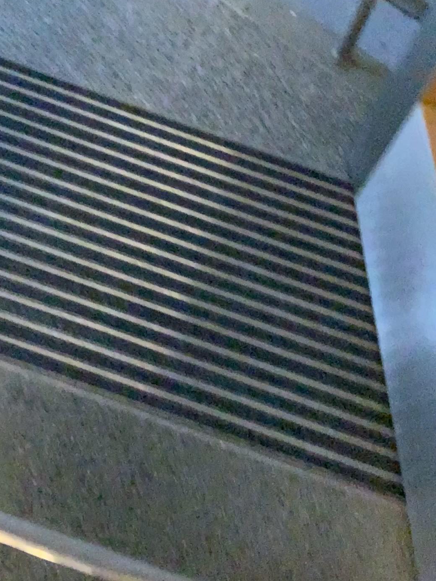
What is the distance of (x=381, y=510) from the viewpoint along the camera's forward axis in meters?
1.18

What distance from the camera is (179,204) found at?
54.7 inches

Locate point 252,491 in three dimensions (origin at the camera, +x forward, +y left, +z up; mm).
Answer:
(1154, -57, -337)

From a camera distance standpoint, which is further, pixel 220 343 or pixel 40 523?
pixel 220 343

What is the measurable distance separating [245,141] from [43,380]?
696 millimetres

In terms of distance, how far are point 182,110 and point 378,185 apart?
1.54 feet

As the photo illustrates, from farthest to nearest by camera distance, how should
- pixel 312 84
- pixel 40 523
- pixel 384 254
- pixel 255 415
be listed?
pixel 312 84 > pixel 384 254 > pixel 255 415 > pixel 40 523

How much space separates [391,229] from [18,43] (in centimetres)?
93

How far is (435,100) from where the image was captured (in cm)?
114

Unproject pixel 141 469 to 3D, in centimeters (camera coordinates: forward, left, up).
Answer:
(113, 13, -30)

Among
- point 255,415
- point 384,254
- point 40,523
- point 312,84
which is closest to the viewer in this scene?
point 40,523

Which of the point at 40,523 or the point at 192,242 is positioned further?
the point at 192,242

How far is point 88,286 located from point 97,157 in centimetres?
31

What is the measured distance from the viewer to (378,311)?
4.41 ft

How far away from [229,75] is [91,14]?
14.6 inches

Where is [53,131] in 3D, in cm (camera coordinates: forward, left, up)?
(141, 35, 34)

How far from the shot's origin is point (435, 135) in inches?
44.6

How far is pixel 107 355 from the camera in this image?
121cm

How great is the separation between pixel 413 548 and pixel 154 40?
48.1 inches

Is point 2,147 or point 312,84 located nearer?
point 2,147

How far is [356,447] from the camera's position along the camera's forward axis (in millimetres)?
1223

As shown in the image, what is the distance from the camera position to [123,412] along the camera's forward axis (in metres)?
1.17

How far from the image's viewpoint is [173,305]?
1.28 meters
